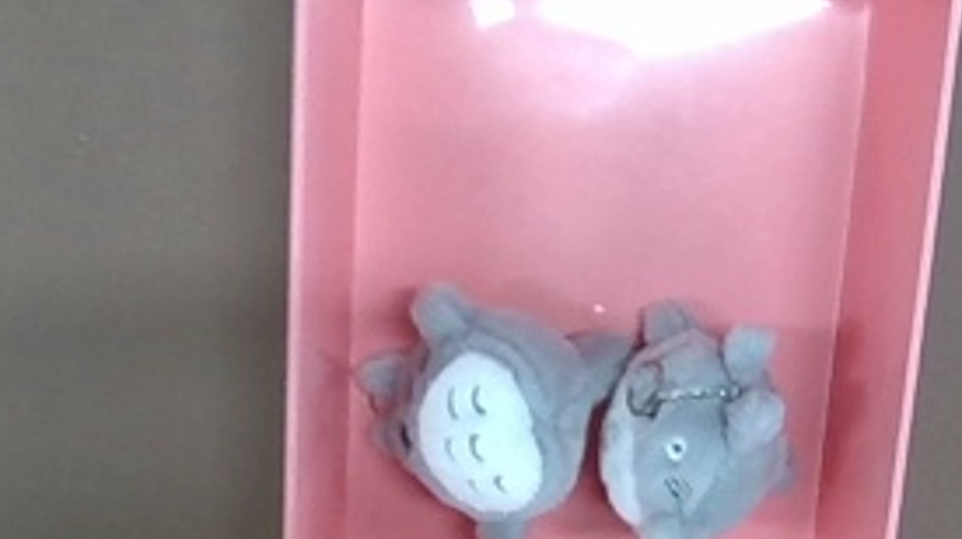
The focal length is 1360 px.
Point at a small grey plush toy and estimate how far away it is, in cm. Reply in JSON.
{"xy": [487, 411], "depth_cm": 55.4}
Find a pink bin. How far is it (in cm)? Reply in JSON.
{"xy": [578, 120], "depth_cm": 59.5}
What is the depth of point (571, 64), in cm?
58.9
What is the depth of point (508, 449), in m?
0.555
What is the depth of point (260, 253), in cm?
61.2
